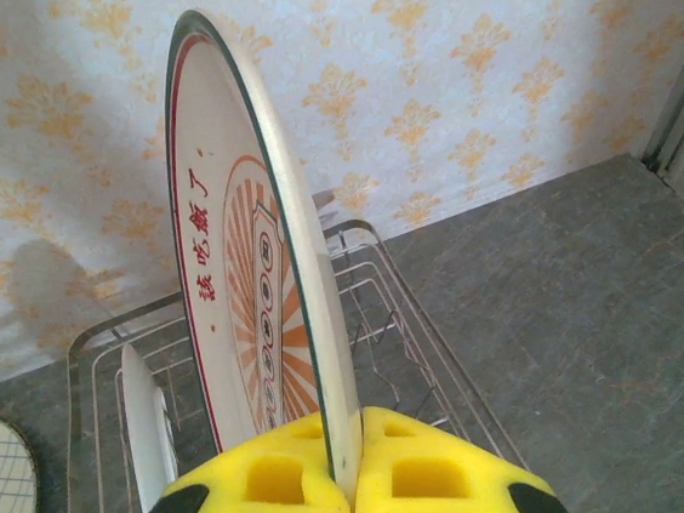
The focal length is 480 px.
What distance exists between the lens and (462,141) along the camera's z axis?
0.510 meters

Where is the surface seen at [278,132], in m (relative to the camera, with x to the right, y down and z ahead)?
(-0.010, -0.019, 0.072)

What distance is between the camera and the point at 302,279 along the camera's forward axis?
6.6 cm

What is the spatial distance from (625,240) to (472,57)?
11.22 inches

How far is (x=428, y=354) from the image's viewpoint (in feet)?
1.622

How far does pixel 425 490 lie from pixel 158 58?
362 millimetres

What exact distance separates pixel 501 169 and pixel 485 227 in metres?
0.072

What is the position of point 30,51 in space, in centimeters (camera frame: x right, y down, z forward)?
(-20.9, -13.8, 32.1)

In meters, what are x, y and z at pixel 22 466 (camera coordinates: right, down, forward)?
(-0.306, 0.201, 0.459)

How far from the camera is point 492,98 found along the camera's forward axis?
1.568 feet

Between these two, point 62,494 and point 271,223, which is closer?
point 271,223

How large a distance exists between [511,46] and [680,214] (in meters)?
0.304

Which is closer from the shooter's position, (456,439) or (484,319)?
(456,439)

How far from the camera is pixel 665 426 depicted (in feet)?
1.372

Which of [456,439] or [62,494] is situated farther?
[62,494]

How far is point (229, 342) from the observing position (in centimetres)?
20.5

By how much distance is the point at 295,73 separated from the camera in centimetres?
39.1

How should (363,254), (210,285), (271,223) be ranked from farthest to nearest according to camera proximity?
(363,254) > (210,285) > (271,223)

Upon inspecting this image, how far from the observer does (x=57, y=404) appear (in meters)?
0.527

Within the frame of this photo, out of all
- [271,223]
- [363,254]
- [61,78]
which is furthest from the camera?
[363,254]

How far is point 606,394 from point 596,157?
1.043ft

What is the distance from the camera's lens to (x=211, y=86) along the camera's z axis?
13.9cm

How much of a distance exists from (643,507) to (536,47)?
42.0 cm
